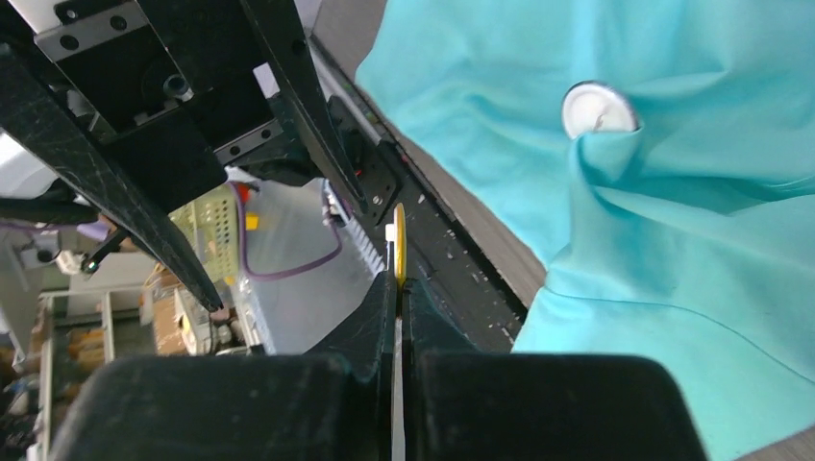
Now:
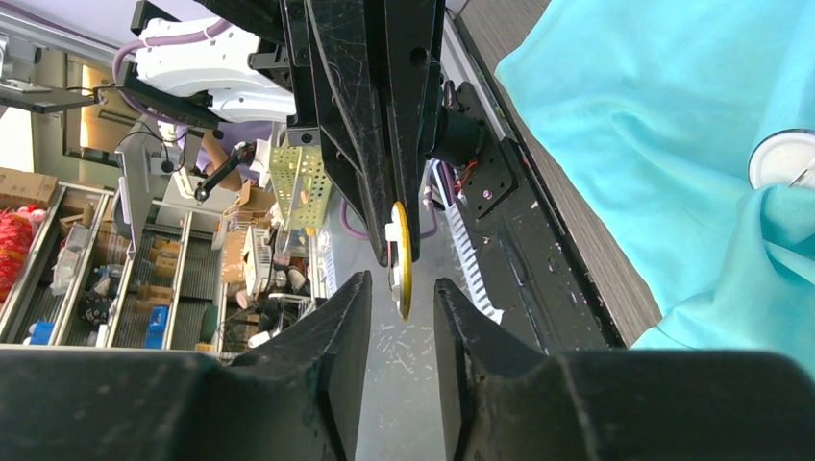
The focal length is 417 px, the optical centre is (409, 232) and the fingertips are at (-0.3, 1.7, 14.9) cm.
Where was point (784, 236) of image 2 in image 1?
[604, 177]
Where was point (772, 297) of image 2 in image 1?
[613, 233]
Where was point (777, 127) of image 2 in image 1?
[575, 82]
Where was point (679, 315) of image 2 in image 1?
[554, 271]
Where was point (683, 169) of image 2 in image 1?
[530, 135]
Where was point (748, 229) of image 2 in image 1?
[575, 178]
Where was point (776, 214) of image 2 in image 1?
[592, 159]
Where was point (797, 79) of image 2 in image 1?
[586, 34]
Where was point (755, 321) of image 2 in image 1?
[608, 257]
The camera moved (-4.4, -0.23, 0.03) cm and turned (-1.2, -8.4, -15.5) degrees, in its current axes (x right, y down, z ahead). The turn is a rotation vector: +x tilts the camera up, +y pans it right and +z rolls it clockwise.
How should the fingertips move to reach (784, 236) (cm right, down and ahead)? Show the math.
In image 1: (604, 177)
Lens distortion: small
With the camera's turn undone = (604, 177) rotated by (1.2, 8.4, 15.5) degrees = (694, 231)
Shift in x = 694 - 784 = -90 px
Pixels from centre = 694 - 409 = 285 px
Depth = (focal length * move right - pixels from centre * move ahead) / shift = (417 * (-4.4) - 285 * 0.03) / (-90) = (-1834.8 - 8.55) / (-90) = -1843.35 / (-90) = 20.5 cm
Right of the camera: about 18.7 cm
Down from the camera: about 0.2 cm
From the fingertips = (right, down, depth) - fingertips = (18.7, 0.2, 20.5) - (-0.3, 1.7, 14.9) = (19.0, -1.5, 5.6) cm
Between the fingers? no
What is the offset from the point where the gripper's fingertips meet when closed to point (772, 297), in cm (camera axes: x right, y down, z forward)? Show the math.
In image 1: (613, 233)
Lens distortion: small
With the camera's turn undone = (613, 233) rotated by (1.2, 8.4, 15.5) degrees = (687, 292)
Shift in x = 687 - 772 = -85 px
Pixels from centre = 687 - 409 = 278 px
Depth = (focal length * move right - pixels from centre * move ahead) / shift = (417 * (-4.4) - 278 * 0.03) / (-85) = (-1834.8 - 8.34) / (-85) = -1843.14 / (-85) = 21.7 cm
Right of the camera: about 19.1 cm
Down from the camera: about 3.4 cm
From the fingertips = (right, down, depth) - fingertips = (19.1, 3.4, 21.7) - (-0.3, 1.7, 14.9) = (19.4, 1.7, 6.8) cm
Between the fingers? no
